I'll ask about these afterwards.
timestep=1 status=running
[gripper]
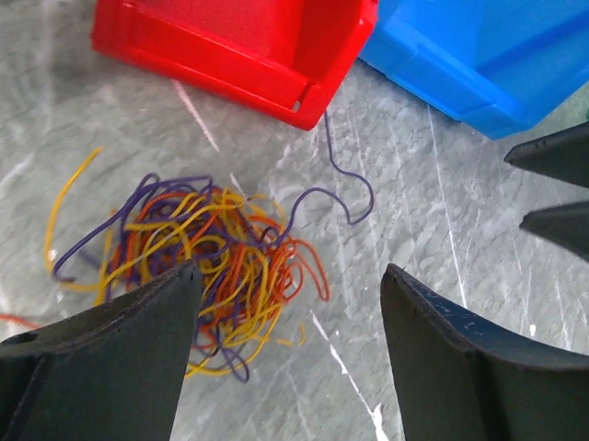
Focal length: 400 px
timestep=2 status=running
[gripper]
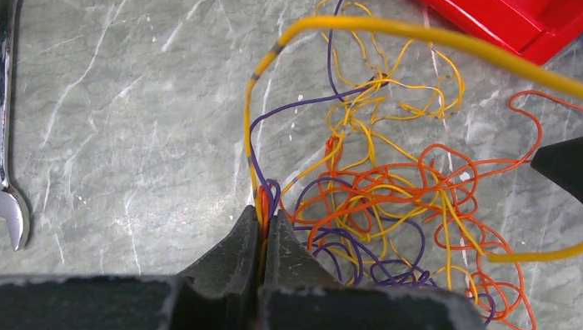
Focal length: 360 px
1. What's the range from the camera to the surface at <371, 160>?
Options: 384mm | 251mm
251mm
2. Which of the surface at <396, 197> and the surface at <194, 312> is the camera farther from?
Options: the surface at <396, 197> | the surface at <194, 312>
the surface at <396, 197>
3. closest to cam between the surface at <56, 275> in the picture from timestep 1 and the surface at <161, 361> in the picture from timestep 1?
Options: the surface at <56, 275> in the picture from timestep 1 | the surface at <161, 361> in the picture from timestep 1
the surface at <161, 361> in the picture from timestep 1
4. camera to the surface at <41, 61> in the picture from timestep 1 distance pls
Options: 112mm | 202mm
202mm
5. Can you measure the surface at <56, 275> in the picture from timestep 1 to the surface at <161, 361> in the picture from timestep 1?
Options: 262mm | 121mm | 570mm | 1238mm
121mm
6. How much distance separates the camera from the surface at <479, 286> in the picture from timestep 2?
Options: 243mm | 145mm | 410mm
243mm
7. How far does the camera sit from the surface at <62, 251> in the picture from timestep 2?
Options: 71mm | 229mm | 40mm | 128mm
229mm
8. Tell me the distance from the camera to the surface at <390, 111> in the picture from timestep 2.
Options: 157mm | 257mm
257mm
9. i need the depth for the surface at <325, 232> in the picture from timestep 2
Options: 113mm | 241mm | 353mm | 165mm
241mm
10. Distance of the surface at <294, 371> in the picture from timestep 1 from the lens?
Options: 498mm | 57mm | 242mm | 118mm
242mm
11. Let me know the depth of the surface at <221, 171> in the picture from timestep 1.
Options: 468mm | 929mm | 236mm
236mm
